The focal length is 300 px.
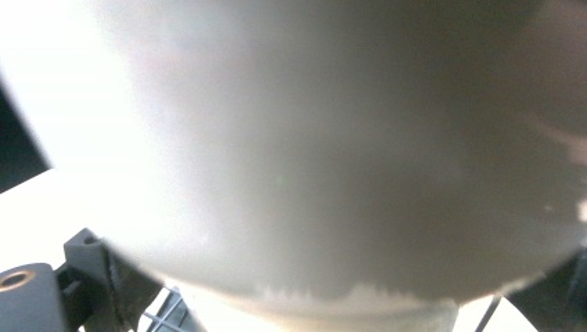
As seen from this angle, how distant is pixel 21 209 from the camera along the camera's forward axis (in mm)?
346

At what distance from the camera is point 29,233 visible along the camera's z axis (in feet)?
1.037

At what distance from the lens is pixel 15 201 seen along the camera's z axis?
0.359 metres

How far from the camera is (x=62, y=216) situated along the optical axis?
33.6 cm

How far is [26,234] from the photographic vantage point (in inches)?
12.40
